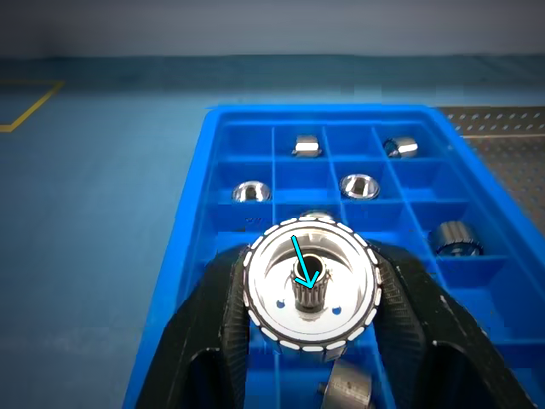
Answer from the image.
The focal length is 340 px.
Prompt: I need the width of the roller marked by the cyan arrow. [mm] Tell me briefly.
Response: Maybe 33mm.

